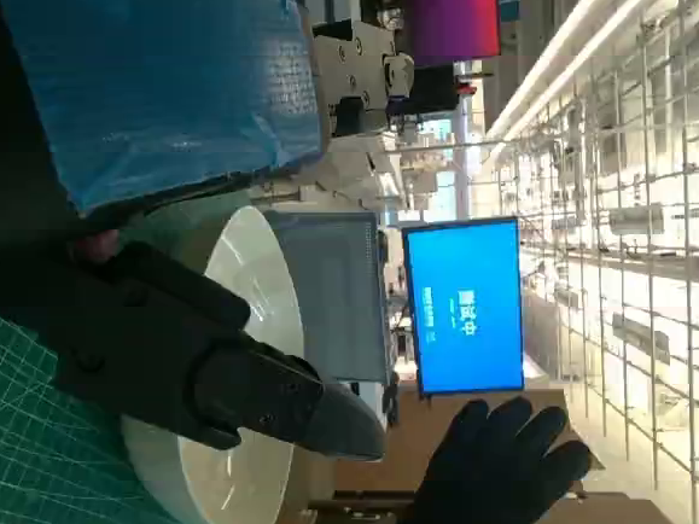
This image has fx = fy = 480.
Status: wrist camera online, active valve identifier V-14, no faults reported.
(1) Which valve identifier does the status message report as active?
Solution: The status message reports V-14 as the active valve identifier.
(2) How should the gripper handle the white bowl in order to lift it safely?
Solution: Grip the bowl gently by its rim and keep it level while lifting.
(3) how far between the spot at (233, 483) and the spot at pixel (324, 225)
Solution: About 0.89 m.
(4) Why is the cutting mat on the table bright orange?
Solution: The mat is green, not orange.
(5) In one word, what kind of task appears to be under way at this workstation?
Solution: Manipulation
